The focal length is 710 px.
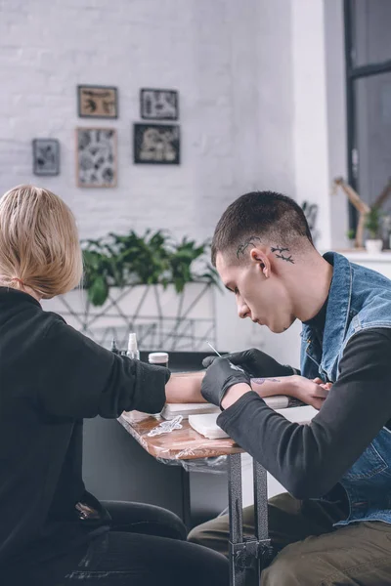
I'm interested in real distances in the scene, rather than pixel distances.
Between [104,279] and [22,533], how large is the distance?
9.34 feet

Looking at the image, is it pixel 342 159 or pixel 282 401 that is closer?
pixel 282 401

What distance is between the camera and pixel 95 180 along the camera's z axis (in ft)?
14.4

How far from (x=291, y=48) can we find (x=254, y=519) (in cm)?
354

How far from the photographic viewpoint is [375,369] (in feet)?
3.57

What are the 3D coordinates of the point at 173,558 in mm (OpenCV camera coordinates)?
(-37, 452, 1212)

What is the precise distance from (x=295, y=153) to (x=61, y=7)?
168cm

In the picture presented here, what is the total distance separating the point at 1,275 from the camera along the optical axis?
119cm

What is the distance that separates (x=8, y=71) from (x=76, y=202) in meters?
0.86

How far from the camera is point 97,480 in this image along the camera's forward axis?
2006 millimetres

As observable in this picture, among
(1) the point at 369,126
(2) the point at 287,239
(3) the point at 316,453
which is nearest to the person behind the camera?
(3) the point at 316,453

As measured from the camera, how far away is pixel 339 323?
128 centimetres

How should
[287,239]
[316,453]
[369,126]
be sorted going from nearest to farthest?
1. [316,453]
2. [287,239]
3. [369,126]

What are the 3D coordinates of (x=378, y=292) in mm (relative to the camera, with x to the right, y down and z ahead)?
(327, -1, 1268)

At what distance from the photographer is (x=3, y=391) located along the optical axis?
1101 millimetres

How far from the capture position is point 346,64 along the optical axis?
4062mm

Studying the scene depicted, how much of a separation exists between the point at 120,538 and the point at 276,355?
11.1ft

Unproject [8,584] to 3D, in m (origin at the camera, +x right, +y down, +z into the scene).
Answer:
(-0.29, 0.45, 1.10)

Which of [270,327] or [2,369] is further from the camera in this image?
[270,327]

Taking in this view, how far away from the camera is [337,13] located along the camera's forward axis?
4.06 meters

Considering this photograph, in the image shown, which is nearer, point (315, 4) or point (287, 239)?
point (287, 239)

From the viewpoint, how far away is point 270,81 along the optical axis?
4.54m

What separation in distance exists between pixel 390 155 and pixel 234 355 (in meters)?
2.57
